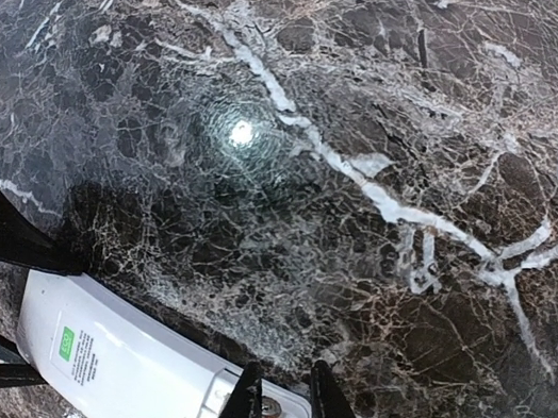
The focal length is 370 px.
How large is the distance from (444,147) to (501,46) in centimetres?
4.9

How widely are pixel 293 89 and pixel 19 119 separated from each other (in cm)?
17.2

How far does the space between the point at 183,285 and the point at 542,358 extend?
0.136 metres

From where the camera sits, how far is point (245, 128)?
135 mm

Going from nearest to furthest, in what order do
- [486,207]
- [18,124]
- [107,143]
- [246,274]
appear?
[486,207]
[246,274]
[107,143]
[18,124]

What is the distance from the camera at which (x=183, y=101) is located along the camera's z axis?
14.5 cm

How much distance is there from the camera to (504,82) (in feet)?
0.358

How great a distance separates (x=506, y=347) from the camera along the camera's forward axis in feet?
0.333

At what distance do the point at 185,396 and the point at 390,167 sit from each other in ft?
0.348

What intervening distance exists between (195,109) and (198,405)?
113 mm

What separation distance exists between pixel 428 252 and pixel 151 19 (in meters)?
0.162

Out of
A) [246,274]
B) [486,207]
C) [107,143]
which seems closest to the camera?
[486,207]

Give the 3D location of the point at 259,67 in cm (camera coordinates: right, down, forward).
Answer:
(-0.8, -5.6, 13.6)

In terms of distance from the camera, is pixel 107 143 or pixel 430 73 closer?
pixel 430 73

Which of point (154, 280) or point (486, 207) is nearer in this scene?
point (486, 207)

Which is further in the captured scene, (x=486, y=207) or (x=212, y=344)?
(x=212, y=344)

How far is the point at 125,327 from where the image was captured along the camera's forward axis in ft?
0.406

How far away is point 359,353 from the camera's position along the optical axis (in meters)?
0.116

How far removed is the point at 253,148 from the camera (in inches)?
5.25

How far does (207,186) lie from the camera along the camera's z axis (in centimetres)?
13.7

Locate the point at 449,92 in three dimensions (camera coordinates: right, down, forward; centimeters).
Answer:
(6.1, -4.1, 11.5)

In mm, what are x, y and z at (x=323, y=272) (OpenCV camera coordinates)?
(15, 22, 122)

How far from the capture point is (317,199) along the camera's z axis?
0.410 feet
